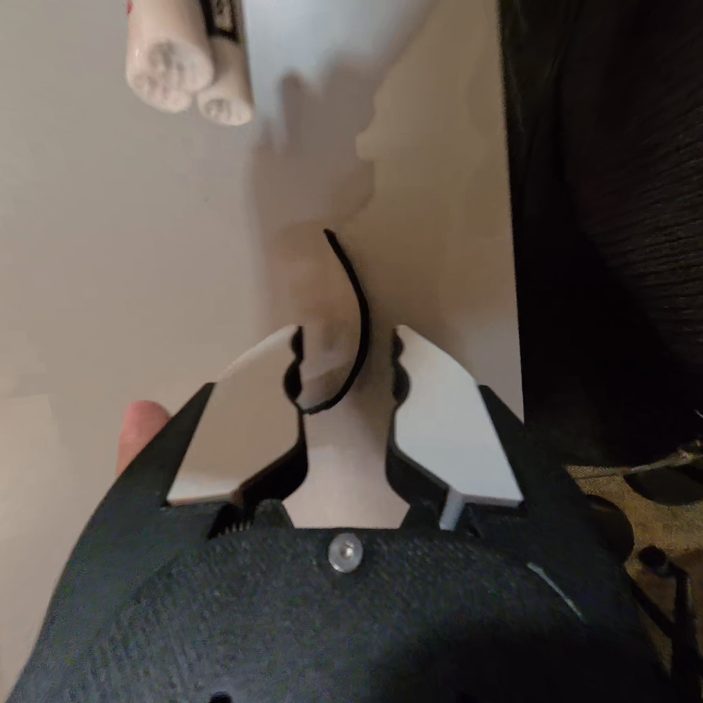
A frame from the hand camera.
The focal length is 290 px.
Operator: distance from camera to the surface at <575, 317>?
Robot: 19.9 cm
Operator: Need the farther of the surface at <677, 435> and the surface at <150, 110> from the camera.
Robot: the surface at <677, 435>
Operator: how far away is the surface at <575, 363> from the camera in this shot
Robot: 21.5 cm
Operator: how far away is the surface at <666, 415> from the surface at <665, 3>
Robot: 23.3 cm
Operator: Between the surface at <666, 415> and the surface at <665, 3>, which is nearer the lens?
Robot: the surface at <665, 3>
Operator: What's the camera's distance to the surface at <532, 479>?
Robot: 6.6 cm
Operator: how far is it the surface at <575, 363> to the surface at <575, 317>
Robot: 3.7 cm
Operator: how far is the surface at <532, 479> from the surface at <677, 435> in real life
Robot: 25.3 cm
